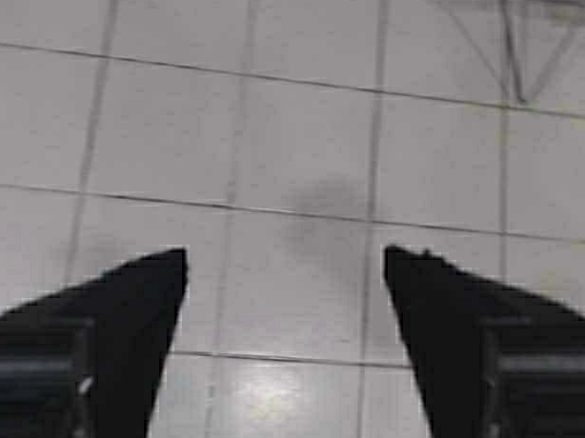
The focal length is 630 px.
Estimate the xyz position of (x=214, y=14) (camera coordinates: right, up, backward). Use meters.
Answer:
(-0.155, 0.407, -1.271)

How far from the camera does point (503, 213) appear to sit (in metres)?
1.228

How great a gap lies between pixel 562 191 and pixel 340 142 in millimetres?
452

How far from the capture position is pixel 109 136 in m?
1.195

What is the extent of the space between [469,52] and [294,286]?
0.600 m

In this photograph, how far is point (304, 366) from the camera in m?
1.135

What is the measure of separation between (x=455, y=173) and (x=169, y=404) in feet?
2.264

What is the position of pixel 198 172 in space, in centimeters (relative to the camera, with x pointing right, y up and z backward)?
(-17.8, 8.8, -120.2)

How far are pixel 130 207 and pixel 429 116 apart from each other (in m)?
0.608

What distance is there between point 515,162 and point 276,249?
50.7 centimetres

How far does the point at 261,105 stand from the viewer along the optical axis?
1.242 meters

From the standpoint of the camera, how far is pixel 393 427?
44.21 inches

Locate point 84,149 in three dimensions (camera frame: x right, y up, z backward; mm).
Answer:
(-388, 129, -1184)

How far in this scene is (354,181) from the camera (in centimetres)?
122.0

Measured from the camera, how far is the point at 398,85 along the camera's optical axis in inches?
50.32

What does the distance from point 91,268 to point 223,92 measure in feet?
1.371

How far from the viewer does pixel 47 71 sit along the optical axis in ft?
3.958

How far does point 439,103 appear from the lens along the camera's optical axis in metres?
1.273
